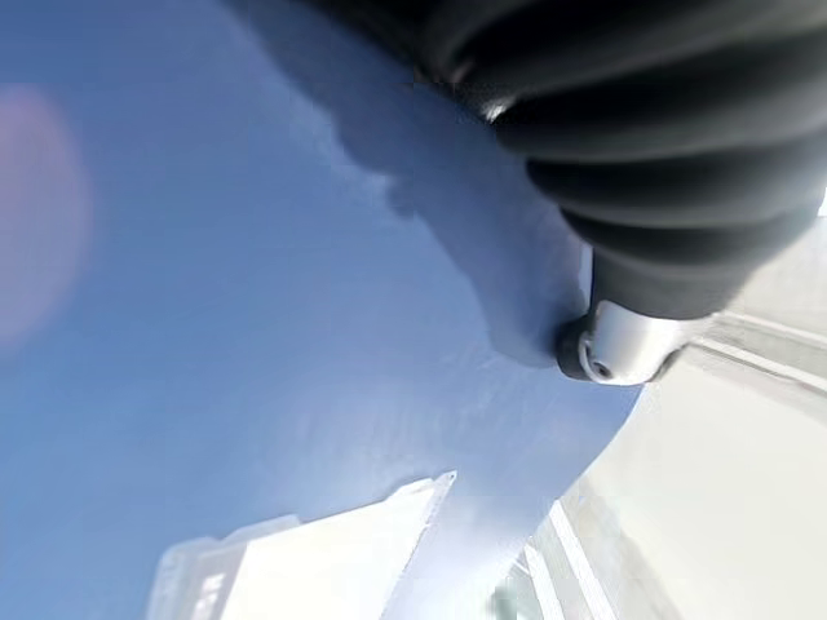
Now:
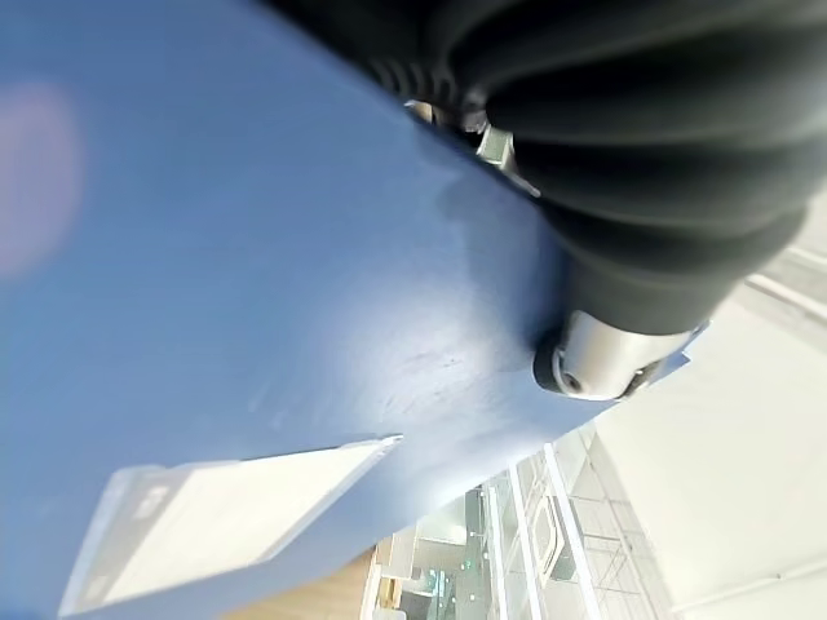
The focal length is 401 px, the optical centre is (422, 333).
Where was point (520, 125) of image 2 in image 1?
on the gripper
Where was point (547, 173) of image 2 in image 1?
on the gripper
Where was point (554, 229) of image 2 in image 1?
on the gripper
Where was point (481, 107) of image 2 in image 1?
on the gripper
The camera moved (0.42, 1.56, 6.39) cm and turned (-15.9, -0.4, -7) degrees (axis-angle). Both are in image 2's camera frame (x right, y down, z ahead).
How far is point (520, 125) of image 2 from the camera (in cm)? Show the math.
In image 1: it moves with the camera, so can't triangulate
Estimated depth ≈ 6.1 cm
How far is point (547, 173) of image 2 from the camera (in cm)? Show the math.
In image 1: it moves with the camera, so can't triangulate
Estimated depth ≈ 6.6 cm
